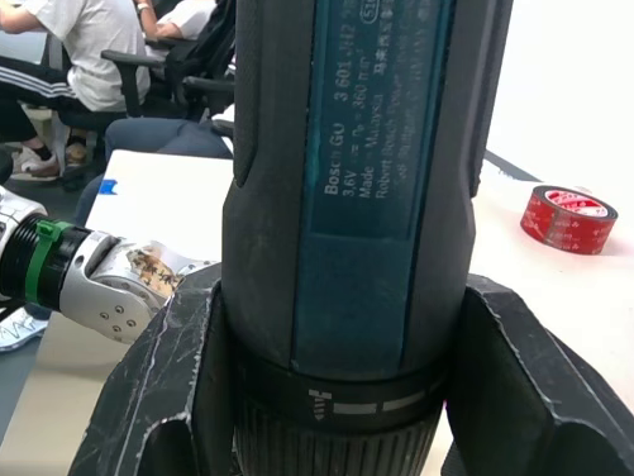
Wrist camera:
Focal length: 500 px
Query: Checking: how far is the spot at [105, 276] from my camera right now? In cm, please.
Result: 30.3
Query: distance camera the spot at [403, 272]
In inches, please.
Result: 2.5
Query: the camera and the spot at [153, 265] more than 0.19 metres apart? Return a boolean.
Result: true
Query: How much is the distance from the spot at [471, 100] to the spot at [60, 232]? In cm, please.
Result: 31.1
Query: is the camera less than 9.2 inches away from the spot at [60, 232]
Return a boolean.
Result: false
